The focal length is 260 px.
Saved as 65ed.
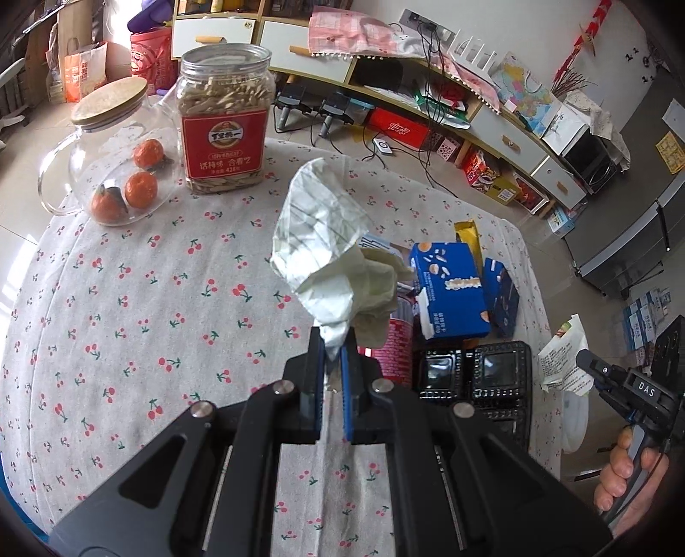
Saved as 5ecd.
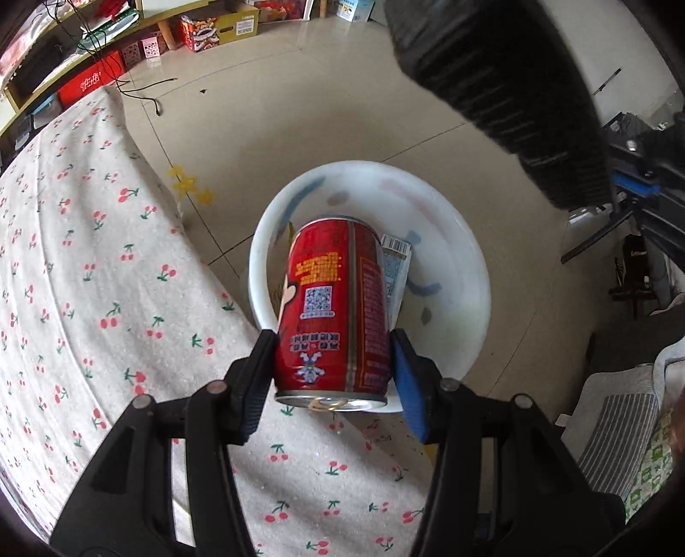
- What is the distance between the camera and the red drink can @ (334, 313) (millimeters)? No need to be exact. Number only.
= 96
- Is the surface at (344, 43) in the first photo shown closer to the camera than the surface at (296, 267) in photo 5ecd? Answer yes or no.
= No
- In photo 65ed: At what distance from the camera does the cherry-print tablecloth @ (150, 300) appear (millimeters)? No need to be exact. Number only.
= 183
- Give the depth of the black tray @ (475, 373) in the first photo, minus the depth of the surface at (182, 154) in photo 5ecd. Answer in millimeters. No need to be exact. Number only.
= -301
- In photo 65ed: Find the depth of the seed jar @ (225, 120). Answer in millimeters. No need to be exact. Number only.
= 185
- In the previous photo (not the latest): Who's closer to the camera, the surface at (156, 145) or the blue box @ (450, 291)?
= blue box @ (450, 291)
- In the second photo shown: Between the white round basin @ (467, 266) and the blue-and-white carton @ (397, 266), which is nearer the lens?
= white round basin
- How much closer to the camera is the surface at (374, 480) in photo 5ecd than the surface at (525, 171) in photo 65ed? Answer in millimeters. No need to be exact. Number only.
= 864
